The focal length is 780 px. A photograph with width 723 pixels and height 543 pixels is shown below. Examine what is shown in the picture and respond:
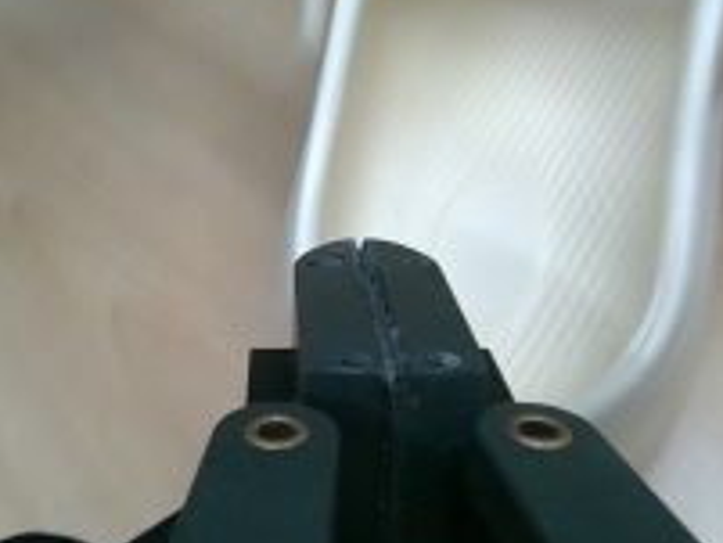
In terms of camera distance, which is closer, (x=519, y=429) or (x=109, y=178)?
(x=519, y=429)

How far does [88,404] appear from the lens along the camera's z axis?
201mm

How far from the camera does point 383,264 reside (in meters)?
0.11

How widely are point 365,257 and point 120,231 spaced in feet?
0.44

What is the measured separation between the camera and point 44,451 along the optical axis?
0.642ft

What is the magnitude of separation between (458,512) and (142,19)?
24.0cm

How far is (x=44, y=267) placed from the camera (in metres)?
0.23

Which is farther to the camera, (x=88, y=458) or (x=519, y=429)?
(x=88, y=458)

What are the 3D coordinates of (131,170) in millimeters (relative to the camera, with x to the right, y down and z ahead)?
(-72, -31, 238)

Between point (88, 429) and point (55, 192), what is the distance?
83 mm

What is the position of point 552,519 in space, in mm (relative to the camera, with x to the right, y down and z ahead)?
(15, 20, 63)

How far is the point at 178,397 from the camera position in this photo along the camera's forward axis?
19.7cm

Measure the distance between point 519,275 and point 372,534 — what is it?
0.11 meters

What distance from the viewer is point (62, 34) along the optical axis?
0.910 feet

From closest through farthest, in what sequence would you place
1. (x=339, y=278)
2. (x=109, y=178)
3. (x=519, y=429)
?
(x=519, y=429)
(x=339, y=278)
(x=109, y=178)

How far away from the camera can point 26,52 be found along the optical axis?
0.28 meters

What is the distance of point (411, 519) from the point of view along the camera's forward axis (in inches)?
3.21

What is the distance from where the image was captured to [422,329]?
8.8cm

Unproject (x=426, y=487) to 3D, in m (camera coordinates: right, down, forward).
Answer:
(0.007, 0.022, 0.082)

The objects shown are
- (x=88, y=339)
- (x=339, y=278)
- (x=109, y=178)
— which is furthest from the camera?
(x=109, y=178)

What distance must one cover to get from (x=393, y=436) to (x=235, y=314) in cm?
13.2

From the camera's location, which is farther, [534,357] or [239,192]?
[239,192]
